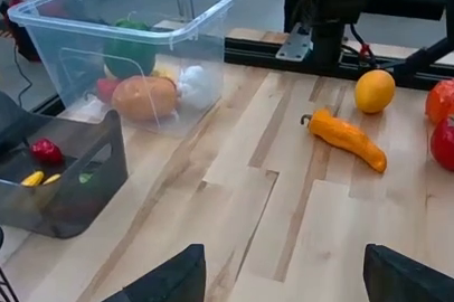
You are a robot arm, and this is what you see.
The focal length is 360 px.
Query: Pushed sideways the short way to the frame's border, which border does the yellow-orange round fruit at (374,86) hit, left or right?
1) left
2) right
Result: 2
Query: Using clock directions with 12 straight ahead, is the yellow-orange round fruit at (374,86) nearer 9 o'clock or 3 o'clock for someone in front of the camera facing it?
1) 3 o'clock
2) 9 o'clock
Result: 2
